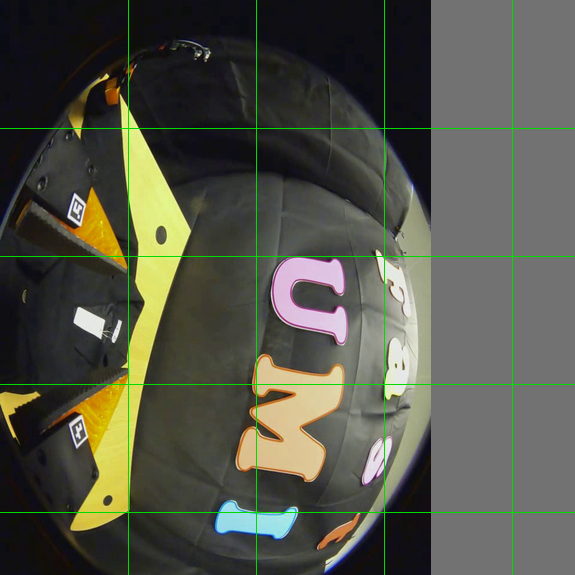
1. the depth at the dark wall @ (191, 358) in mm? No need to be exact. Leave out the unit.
547
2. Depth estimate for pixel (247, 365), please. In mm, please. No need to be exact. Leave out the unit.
502
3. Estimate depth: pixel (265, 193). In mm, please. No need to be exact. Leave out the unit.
756
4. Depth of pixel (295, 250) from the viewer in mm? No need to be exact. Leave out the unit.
614
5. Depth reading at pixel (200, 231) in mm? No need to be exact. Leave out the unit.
756
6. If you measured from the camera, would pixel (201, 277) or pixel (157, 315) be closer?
pixel (157, 315)
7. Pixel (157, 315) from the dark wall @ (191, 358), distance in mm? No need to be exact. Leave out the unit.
171
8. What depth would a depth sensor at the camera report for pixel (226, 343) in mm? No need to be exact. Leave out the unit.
544
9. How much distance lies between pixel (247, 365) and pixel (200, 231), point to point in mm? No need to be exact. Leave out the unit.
524
